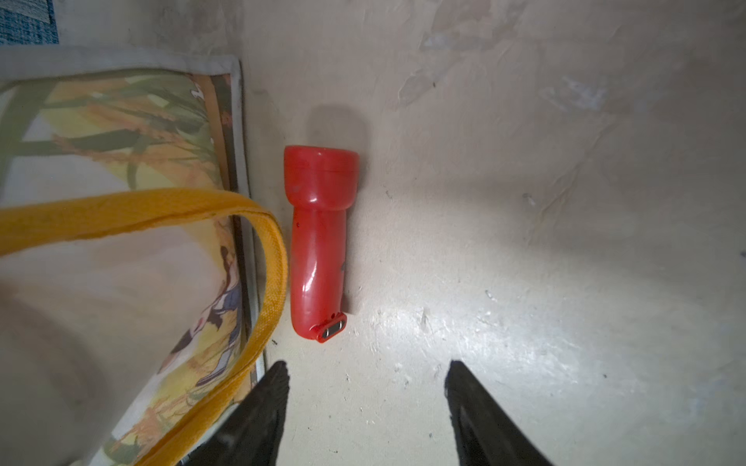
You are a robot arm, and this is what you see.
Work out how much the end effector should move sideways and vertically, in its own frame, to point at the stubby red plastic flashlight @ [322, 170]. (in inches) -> It's 1.1 inches left and 2.0 inches up.
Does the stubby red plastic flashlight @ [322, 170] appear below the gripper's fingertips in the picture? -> No.
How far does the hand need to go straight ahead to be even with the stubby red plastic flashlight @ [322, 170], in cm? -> Still 8.3 centimetres.
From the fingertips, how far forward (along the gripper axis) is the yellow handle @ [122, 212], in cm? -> About 3.4 centimetres.
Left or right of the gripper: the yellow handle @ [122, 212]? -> I'm going with left.
